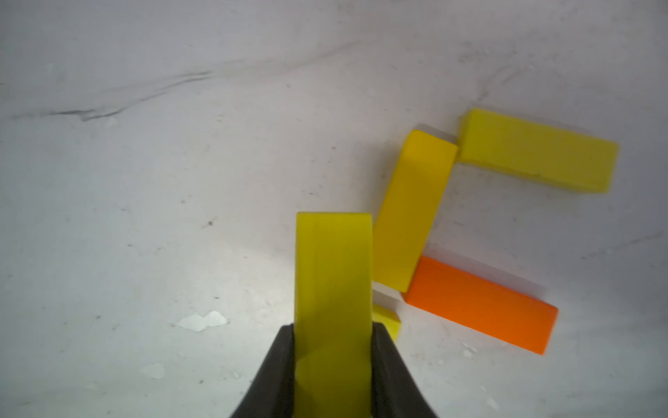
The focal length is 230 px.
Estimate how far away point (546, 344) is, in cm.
14.2
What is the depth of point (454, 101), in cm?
15.8
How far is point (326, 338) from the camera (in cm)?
8.1
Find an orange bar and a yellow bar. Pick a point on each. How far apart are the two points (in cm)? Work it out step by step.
Orange bar: at (480, 303), depth: about 14.3 cm
Yellow bar: at (411, 209), depth: about 14.3 cm
Gap in the image plane: about 6.8 cm
Depth gap = 14.3 - 14.3 = 0.0 cm
Distance = sqrt(gap in the image plane^2 + depth gap^2) = sqrt(6.8^2 + 0.0^2) = 6.8 cm
